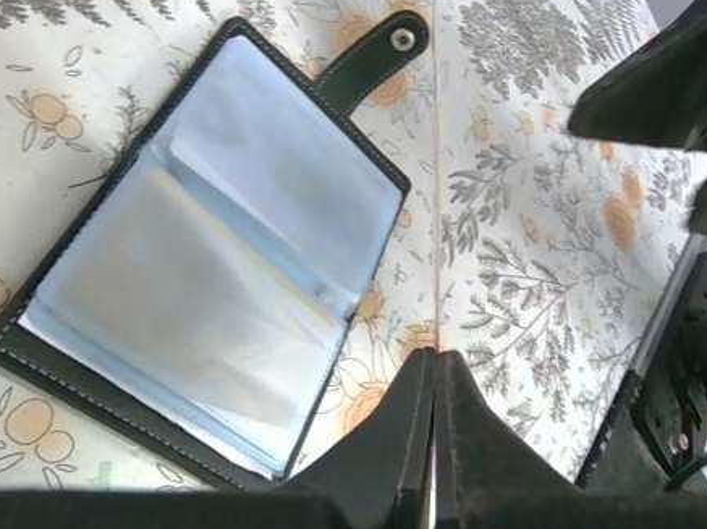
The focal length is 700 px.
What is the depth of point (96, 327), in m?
0.20
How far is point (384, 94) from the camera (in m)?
0.33
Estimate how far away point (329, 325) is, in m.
0.26
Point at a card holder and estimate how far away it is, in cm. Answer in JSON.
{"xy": [173, 322], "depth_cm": 21.5}
